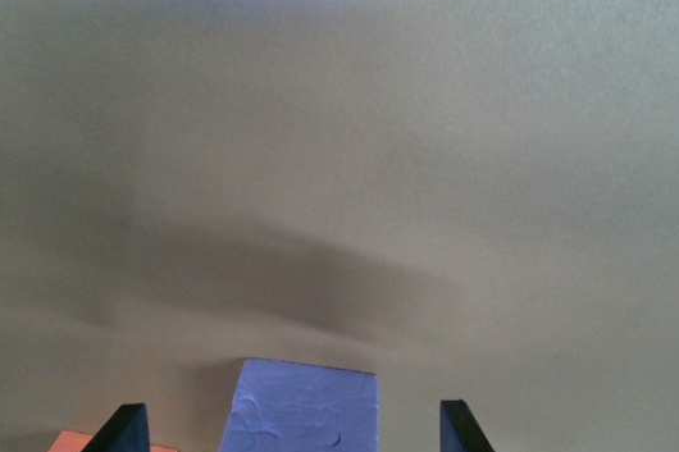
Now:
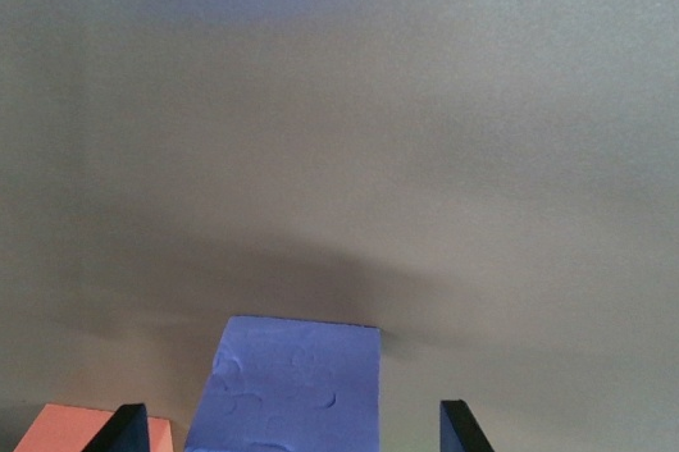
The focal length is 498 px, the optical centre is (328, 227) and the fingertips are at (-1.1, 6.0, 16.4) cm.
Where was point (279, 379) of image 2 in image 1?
[292, 419]
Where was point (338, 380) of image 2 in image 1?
[343, 422]
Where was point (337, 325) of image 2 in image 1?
[341, 371]
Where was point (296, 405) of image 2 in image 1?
[307, 443]
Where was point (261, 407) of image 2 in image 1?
[276, 444]
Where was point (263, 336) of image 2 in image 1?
[276, 378]
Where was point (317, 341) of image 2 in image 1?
[323, 385]
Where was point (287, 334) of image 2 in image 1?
[297, 378]
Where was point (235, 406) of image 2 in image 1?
[253, 442]
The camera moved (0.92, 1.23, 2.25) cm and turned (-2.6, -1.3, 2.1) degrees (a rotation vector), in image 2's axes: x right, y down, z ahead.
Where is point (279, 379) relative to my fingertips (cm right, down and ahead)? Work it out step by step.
In image 1: (292, 419)
Lens distortion: small
Corrected for the turn = (292, 419) rotated by (2.6, 1.3, -2.1) degrees = (310, 394)
Shift in x = 310 - 279 = 31 px
Pixels from centre = 310 - 328 = -18 px
Depth = (focal length · move right - pixels from centre · move ahead) / shift = (498 · 0.92 - (-18) · 2.25) / 31 = (458.16 - (-40.5)) / 31 = 498.66 / 31 = 16.1 cm
Right of the camera = (x - centre x) · depth / focal length = (279 - 328) · 16.1 / 498 = -1.6 cm
Down from the camera = (y - centre y) · depth / focal length = (379 - 227) · 16.1 / 498 = 4.9 cm
Offset = (right, down, depth) - fingertips = (-1.6, 4.9, 16.1) - (-1.1, 6.0, 16.4) = (-0.5, -1.1, -0.3) cm
If I closed now, would that point be between the fingertips? maybe
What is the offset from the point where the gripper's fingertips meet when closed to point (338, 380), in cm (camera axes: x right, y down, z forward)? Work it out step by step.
In image 1: (343, 422)
Lens distortion: small
Corrected for the turn = (343, 422) rotated by (2.6, 1.3, -2.1) degrees = (361, 396)
Shift in x = 361 - 338 = 23 px
Pixels from centre = 361 - 328 = 33 px
Depth = (focal length · move right - pixels from centre · move ahead) / shift = (498 · 0.92 - 33 · 2.25) / 23 = (458.16 - 74.25) / 23 = 383.91 / 23 = 16.7 cm
Right of the camera = (x - centre x) · depth / focal length = (338 - 328) · 16.7 / 498 = 0.3 cm
Down from the camera = (y - centre y) · depth / focal length = (380 - 227) · 16.7 / 498 = 5.1 cm
Offset = (right, down, depth) - fingertips = (0.3, 5.1, 16.7) - (-1.1, 6.0, 16.4) = (1.4, -0.9, 0.3) cm
If I closed now, would that point be between the fingertips? yes
